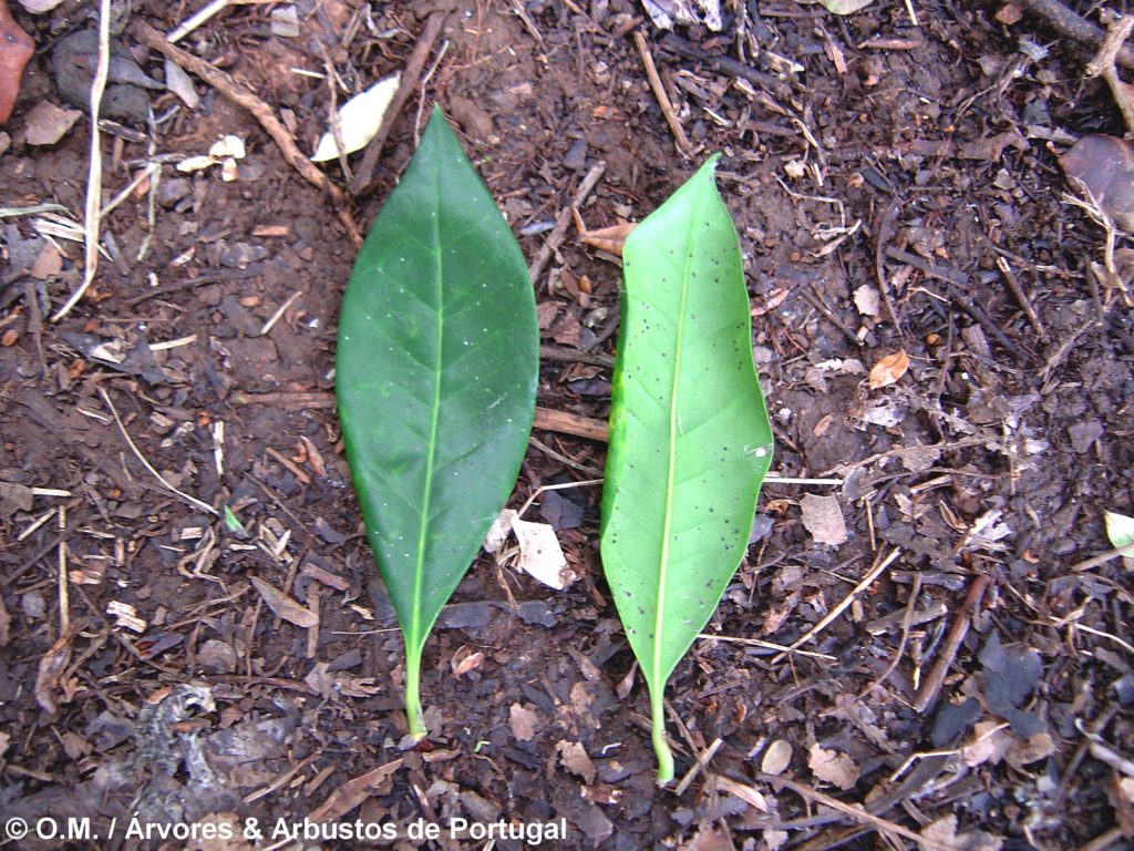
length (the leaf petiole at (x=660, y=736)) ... 2 cm
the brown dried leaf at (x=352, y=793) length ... 2 cm
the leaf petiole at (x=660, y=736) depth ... 25 cm
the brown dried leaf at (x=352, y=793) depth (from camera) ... 24 cm
